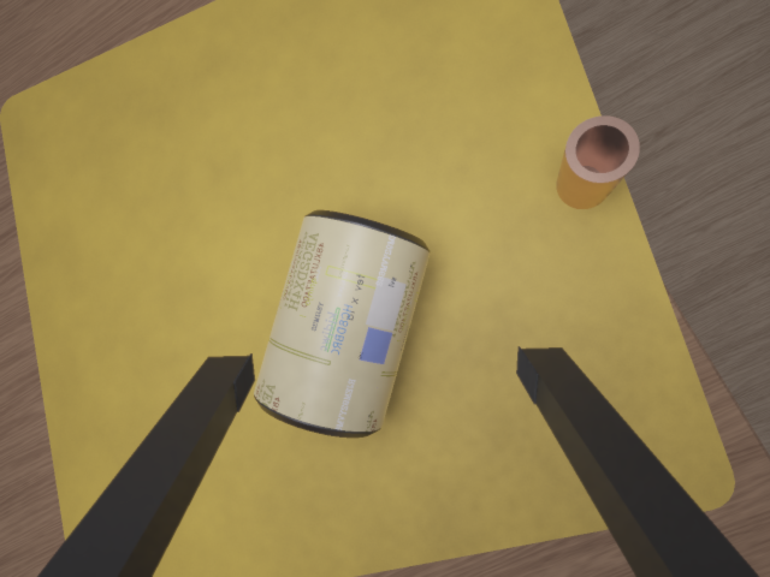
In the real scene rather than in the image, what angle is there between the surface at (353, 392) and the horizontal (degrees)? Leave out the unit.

41

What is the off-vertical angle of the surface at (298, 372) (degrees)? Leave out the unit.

85

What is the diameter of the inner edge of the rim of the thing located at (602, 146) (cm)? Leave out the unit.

2.4

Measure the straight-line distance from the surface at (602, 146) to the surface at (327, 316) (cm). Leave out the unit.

16.9

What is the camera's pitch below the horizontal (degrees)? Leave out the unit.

75

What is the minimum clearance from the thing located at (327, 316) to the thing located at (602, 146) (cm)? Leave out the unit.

8.0

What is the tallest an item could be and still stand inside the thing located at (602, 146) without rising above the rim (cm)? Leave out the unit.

5.4

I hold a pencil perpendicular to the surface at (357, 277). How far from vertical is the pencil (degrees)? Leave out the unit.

19

